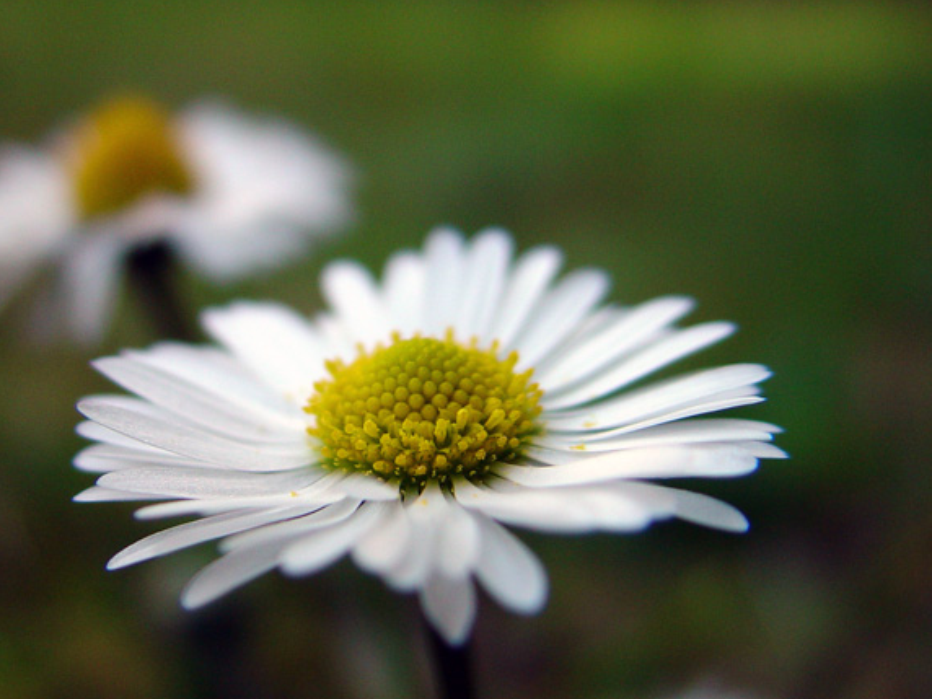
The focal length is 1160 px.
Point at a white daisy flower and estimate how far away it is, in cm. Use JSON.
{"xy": [422, 426], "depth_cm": 4.1}
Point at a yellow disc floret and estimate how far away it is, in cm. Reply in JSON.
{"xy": [424, 411], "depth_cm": 4.2}
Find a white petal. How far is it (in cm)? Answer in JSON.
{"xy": [637, 465], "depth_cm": 3.5}
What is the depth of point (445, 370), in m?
0.043
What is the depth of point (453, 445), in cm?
4.1
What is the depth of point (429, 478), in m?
0.041
